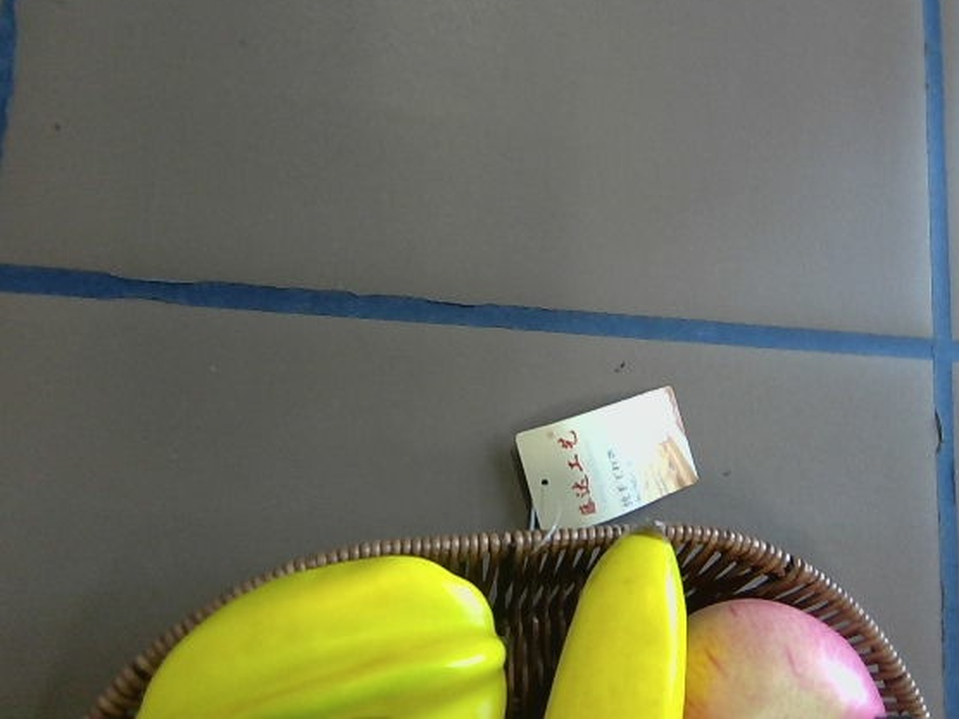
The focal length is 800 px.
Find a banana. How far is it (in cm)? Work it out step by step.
Position in the image: (623, 659)
Endpoints: (570, 625), (685, 625)
Apparent span = 685 - 570 = 115 px
Real span ≈ 3.5 cm
Distance from the camera = focal length × real span / apparent span = 800 × 3.5 / 115 = 24.3 cm
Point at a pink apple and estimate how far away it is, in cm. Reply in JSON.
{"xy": [764, 659], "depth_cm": 25.0}
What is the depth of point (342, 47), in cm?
32.7
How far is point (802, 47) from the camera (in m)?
0.38
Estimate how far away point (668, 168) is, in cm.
35.5
